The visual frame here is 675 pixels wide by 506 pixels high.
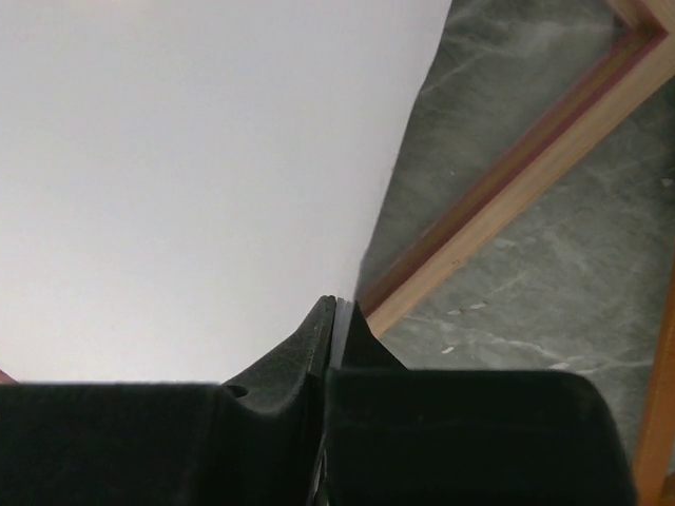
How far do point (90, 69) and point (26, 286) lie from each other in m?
0.148

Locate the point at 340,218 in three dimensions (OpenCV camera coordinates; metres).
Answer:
(0.002, -0.018, 0.242)

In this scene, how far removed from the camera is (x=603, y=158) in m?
0.218

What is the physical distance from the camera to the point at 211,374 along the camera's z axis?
1.033ft

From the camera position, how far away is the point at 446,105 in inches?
8.24

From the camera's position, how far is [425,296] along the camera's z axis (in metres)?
0.246

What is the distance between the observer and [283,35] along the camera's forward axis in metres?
0.193

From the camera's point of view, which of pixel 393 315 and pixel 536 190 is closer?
pixel 536 190

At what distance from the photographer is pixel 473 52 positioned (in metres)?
0.196

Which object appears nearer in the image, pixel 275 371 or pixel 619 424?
pixel 275 371

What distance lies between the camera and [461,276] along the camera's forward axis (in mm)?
261

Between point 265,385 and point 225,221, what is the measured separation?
0.180 m

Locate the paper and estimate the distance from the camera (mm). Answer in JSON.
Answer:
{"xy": [154, 179], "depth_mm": 238}

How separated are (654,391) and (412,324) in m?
0.156

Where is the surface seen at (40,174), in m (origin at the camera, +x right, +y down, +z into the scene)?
(-0.154, -0.041, 0.241)

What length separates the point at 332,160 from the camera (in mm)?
224

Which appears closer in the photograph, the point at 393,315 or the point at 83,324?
the point at 393,315
